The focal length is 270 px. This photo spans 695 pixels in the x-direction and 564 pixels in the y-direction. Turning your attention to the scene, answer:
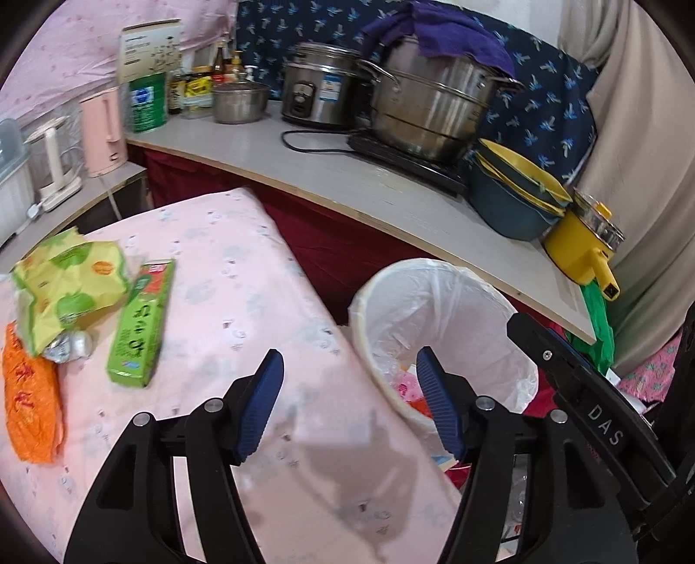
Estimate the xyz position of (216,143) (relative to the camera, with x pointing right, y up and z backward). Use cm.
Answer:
(-30.6, 31.9, -50.6)

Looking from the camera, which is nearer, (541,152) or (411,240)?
(411,240)

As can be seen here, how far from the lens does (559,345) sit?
4.08 inches

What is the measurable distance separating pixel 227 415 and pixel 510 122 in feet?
3.157

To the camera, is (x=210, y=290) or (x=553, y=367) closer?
(x=553, y=367)

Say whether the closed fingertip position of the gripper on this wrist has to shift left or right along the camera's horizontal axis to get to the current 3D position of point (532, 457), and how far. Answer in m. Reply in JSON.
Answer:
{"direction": "right", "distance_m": 0.060}

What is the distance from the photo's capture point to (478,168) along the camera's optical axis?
46.1 centimetres

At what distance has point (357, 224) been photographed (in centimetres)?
42.8

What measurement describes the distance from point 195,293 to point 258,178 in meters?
0.255

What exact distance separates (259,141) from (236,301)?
0.450 meters

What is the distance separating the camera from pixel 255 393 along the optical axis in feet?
0.275

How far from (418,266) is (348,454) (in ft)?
0.852

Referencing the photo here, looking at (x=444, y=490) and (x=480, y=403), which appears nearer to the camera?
(x=480, y=403)

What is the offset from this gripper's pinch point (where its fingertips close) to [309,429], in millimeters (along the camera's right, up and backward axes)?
(-33, -92, -71)

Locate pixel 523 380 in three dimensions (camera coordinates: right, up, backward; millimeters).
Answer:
(214, -121, -259)

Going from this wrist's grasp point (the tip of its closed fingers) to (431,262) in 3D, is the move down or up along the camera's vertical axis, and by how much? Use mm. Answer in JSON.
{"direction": "up", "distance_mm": 62}

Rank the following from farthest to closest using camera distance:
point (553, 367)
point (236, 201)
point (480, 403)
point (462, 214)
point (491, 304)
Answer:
point (462, 214), point (236, 201), point (491, 304), point (553, 367), point (480, 403)

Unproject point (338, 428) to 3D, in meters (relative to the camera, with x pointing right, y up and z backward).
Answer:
(-0.009, -0.128, -0.206)

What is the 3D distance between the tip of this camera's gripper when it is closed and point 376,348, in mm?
365

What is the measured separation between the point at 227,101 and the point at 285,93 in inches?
6.56

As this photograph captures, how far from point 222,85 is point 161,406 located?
0.808 m

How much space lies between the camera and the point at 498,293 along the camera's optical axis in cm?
35.5

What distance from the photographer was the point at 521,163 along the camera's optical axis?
50.3cm

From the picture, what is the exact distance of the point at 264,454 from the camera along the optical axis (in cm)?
17.9

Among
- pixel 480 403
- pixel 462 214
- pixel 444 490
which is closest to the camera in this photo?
pixel 480 403

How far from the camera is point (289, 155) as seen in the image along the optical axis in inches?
19.76

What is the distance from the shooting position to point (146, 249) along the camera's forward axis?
29.5cm
